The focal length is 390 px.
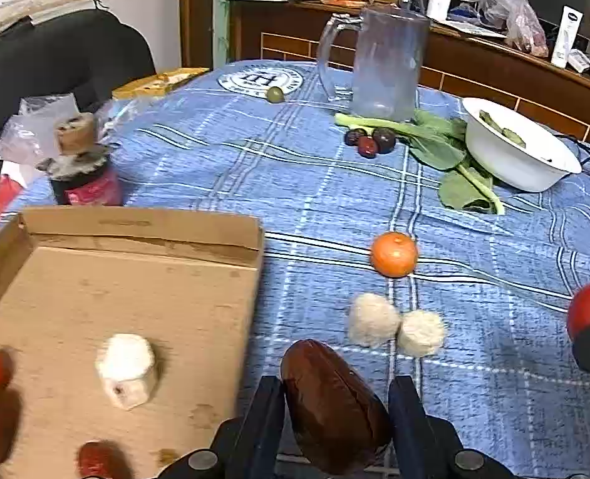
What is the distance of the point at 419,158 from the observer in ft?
1.28

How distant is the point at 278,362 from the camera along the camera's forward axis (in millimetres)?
206

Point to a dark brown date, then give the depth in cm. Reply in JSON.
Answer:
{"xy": [335, 409], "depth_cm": 10.0}

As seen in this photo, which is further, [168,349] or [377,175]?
[377,175]

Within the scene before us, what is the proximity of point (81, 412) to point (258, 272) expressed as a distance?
0.13 metres

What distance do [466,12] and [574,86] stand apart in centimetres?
38.3

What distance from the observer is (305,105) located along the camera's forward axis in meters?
0.49

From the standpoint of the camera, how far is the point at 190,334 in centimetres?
21.5

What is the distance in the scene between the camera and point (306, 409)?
10.3cm

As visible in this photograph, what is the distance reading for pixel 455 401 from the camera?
7.34 inches

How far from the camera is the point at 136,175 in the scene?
0.35m

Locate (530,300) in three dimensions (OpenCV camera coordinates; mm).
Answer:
(170, 40, 241)

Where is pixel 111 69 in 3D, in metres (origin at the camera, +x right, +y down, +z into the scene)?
(-0.590, -0.551, 1.051)

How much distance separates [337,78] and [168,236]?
1.425 ft

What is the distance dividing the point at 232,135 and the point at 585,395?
0.40 metres

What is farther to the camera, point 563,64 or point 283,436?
point 563,64

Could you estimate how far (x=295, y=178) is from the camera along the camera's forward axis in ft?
1.15

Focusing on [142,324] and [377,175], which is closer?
[142,324]
